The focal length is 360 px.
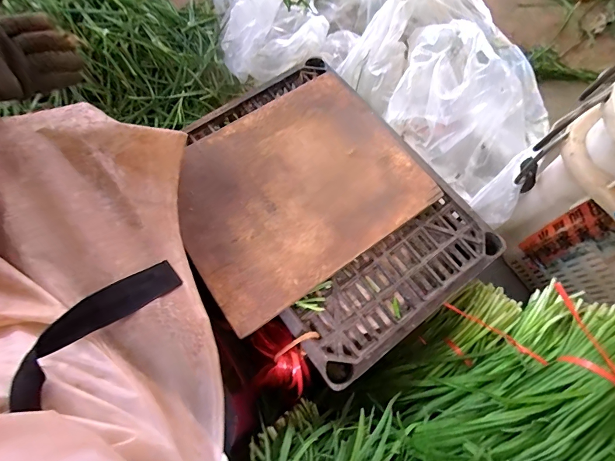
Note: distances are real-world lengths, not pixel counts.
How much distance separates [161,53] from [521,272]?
94.5 centimetres

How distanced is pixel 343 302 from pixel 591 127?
1.413 ft

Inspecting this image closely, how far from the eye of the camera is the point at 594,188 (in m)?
0.49

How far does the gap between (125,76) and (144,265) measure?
0.66 meters

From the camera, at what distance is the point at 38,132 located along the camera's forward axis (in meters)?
0.36

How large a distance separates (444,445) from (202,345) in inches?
12.01

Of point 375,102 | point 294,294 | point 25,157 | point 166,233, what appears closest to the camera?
point 25,157

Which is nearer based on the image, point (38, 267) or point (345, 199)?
point (38, 267)

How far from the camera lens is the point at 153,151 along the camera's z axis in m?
0.44

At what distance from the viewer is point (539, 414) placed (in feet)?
1.30

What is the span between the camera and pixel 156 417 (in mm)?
289

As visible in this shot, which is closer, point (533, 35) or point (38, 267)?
point (38, 267)

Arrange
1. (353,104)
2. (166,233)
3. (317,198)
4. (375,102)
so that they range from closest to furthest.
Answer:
(166,233)
(317,198)
(353,104)
(375,102)

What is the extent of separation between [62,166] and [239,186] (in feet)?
0.75

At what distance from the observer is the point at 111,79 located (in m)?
0.81

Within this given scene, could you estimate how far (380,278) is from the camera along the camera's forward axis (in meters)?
0.52

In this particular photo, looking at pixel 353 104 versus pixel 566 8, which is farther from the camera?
pixel 566 8

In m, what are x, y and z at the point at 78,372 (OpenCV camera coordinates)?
(-0.173, 0.107, 0.268)

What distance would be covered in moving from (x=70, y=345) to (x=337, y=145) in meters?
0.43

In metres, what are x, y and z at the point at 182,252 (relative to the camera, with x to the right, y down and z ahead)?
(-0.153, 0.027, 0.435)

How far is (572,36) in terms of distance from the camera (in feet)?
3.19

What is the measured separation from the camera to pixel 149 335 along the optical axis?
0.32m

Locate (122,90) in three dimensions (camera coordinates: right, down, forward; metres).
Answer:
(-0.446, -0.336, 0.856)
